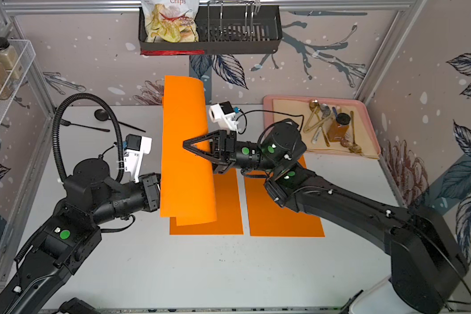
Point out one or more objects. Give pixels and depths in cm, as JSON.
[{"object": "black spoon", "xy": [100, 115], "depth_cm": 118.4}, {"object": "pink tray", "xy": [268, 101], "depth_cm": 124.4}, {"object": "small amber bottle", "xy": [338, 131], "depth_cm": 107.2}, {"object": "wooden stick utensil", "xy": [352, 113], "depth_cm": 120.0}, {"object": "black fork", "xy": [64, 122], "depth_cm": 119.8}, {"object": "tan spice jar", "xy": [2, 52], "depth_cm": 81.5}]
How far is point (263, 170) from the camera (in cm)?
65.7
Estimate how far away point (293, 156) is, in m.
0.574
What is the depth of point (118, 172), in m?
0.606
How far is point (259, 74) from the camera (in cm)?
120.0
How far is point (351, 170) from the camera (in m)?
1.061
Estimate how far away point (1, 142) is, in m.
0.972
